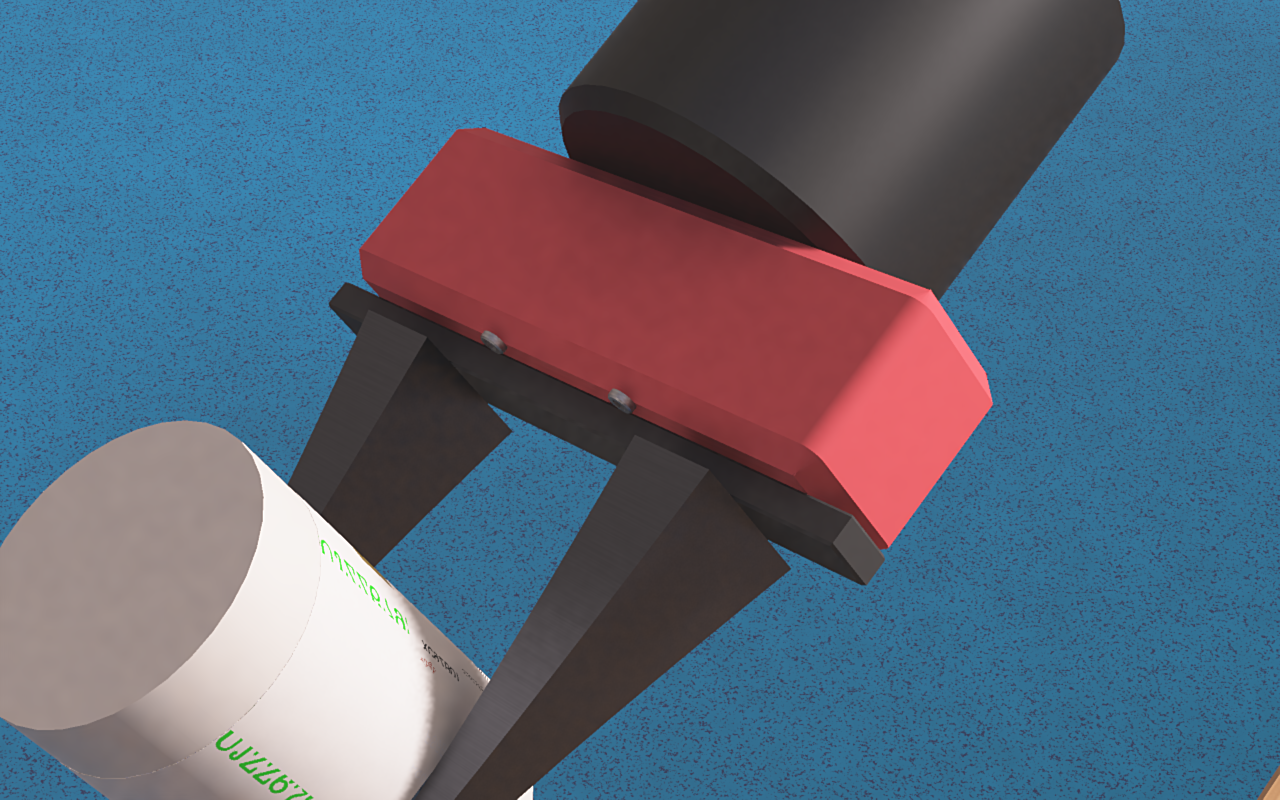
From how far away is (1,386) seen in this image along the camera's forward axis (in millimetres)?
2475

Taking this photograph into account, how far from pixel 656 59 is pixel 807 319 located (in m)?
0.053

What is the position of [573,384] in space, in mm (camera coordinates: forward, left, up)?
(433, 11, 3)

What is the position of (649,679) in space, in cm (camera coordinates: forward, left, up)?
(40.8, -0.2, -4.4)

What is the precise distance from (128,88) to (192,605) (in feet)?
8.696

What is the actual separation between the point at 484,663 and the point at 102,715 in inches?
72.46

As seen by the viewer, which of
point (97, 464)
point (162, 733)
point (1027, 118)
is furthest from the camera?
point (1027, 118)

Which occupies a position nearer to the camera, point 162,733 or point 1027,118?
point 162,733

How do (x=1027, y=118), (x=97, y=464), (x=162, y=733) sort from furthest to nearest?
(x=1027, y=118)
(x=97, y=464)
(x=162, y=733)

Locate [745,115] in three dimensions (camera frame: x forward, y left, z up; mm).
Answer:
(413, -17, 46)

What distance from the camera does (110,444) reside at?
0.401 meters

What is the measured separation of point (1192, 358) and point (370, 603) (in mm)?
2301

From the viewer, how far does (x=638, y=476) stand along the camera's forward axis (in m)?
0.403

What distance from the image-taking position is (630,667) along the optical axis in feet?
1.327

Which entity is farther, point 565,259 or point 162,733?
point 565,259

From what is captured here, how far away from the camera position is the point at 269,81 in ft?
9.738

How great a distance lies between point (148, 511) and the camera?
1.268ft

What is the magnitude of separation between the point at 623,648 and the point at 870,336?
2.45 inches

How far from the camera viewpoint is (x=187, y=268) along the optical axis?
2653mm

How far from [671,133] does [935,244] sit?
4.9 cm

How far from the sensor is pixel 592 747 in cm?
212.1

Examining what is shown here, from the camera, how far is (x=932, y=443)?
405 mm
